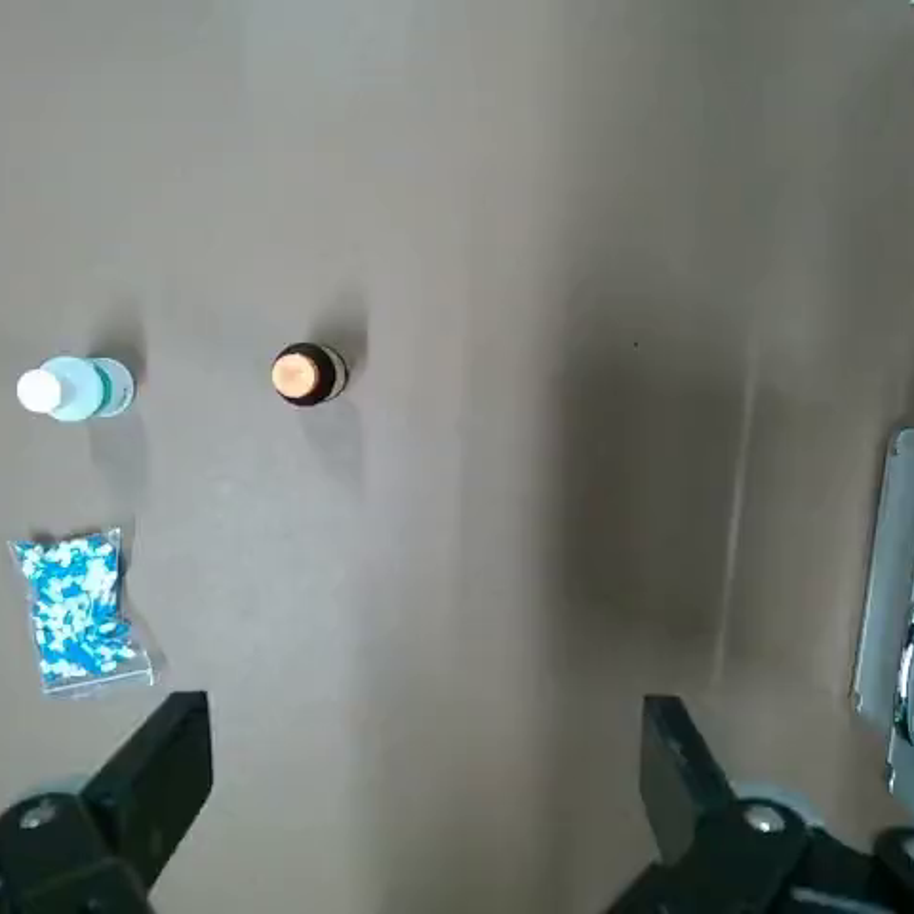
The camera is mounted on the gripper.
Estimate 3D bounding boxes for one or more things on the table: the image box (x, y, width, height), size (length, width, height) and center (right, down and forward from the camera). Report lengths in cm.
- dark brown bottle: [272, 343, 76, 64], [4.3, 3.7, 9.7], [-10.4, -6.0, 54.6] cm
- white plastic bottle: [17, 356, 118, 67], [4.3, 3.7, 10.1], [-27.2, -5.1, 54.4] cm

